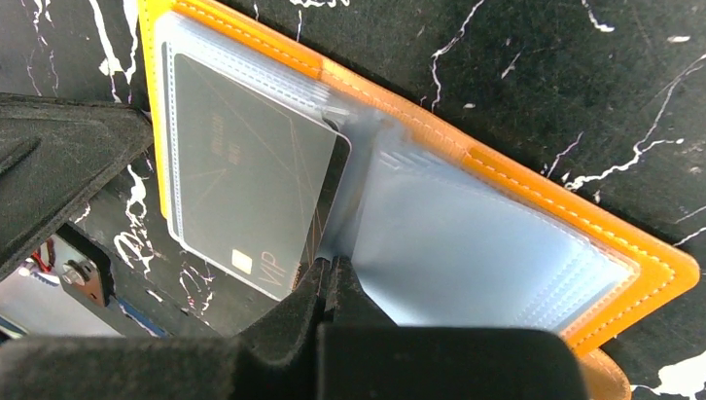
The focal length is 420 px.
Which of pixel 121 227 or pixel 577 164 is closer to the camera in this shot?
pixel 577 164

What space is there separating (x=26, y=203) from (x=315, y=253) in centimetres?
9.4

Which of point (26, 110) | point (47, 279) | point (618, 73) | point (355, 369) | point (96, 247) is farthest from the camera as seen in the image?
point (47, 279)

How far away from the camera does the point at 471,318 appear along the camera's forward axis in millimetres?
123

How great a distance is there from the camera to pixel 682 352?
110 millimetres

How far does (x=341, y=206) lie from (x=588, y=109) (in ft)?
0.21

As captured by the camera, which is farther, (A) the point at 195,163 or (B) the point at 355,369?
(A) the point at 195,163

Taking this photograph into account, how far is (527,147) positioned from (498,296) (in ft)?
0.14

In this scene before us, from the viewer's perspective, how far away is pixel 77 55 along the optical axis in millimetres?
160

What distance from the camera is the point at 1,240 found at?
131 millimetres

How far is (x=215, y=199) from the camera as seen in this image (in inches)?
5.58

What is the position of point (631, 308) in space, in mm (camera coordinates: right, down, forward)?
(69, 27, 103)

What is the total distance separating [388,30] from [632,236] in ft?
0.24

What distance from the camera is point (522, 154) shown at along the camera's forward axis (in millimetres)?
101

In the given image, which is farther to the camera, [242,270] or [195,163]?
[242,270]

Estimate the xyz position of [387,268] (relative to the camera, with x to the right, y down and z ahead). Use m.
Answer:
(0.010, 0.021, 0.126)

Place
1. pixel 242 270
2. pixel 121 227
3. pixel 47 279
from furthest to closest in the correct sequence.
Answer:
pixel 47 279 > pixel 121 227 > pixel 242 270

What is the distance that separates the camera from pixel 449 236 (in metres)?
0.11

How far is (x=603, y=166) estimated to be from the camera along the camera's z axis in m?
0.09

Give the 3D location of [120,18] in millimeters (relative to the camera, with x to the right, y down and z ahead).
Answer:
(-76, -59, 138)

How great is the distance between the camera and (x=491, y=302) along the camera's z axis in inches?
4.56

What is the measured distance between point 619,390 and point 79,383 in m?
0.14

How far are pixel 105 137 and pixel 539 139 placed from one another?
0.445 feet
